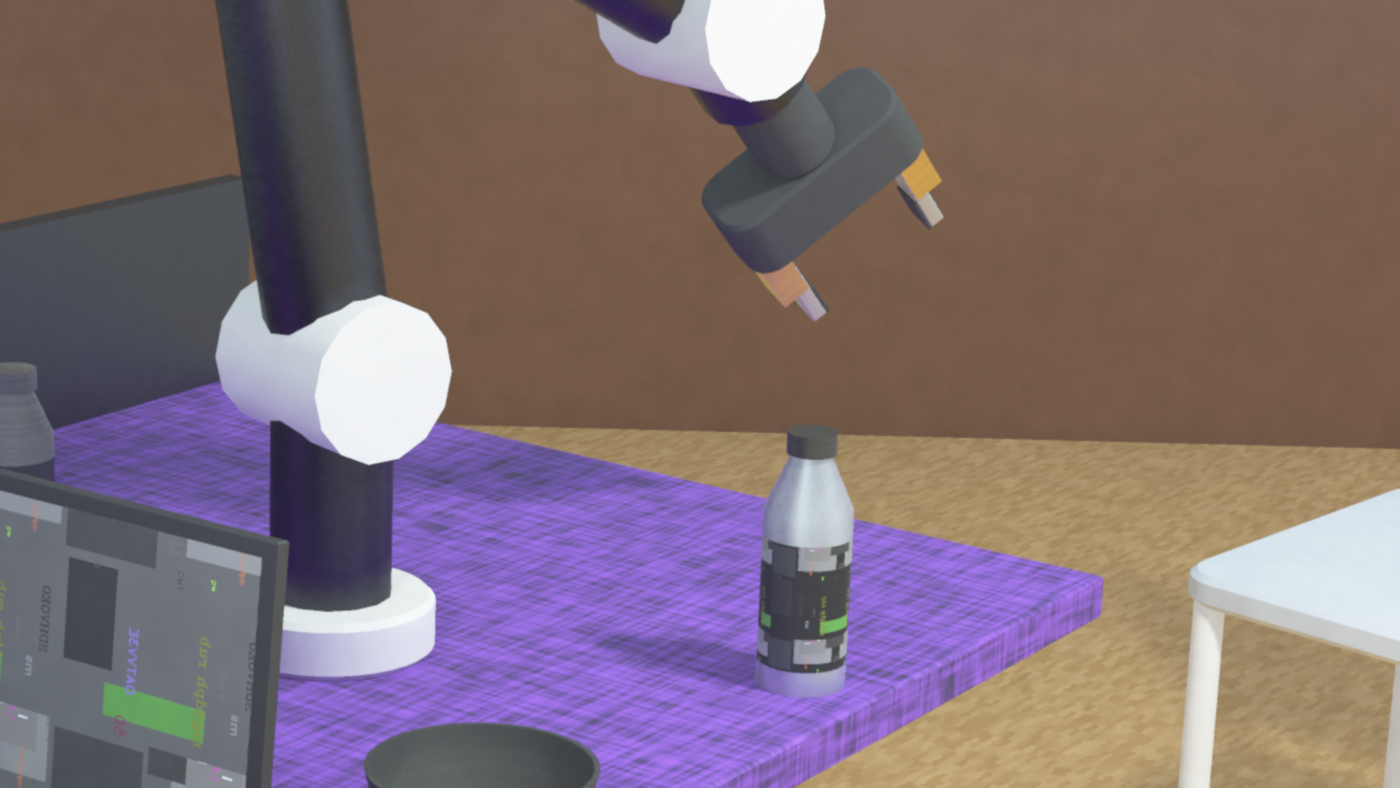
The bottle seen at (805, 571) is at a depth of 1.9 meters.
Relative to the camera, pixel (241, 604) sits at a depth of 1.5 meters.
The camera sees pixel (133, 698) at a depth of 1.6 meters.
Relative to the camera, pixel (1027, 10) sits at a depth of 4.8 meters.
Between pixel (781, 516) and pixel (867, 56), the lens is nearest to pixel (781, 516).
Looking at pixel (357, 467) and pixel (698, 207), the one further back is pixel (698, 207).
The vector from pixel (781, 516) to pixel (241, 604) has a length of 0.5 meters.
